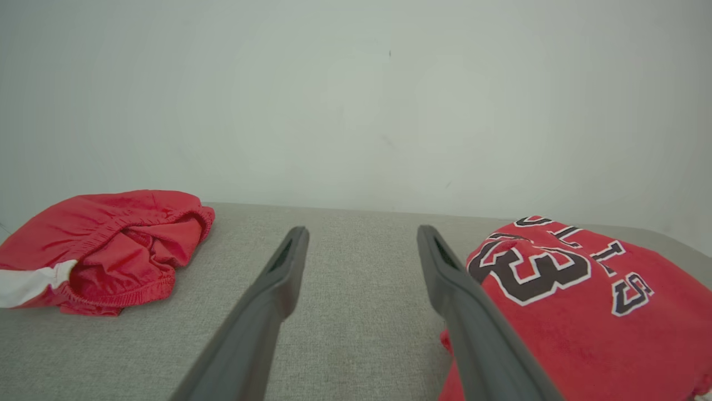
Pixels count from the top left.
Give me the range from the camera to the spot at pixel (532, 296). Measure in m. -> The distance between the lens and the spot at pixel (532, 296) is 0.188 m.
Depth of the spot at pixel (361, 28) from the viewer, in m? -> Looking through the camera, the spot at pixel (361, 28) is about 0.500 m away.
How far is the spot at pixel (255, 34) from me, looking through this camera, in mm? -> The spot at pixel (255, 34) has a depth from the camera of 488 mm.
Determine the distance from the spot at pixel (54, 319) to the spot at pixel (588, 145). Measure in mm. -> The real-world distance between the spot at pixel (54, 319) and the spot at pixel (588, 145) is approximately 949 mm.
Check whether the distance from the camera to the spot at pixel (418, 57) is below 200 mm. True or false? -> false
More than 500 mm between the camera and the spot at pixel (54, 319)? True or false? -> false
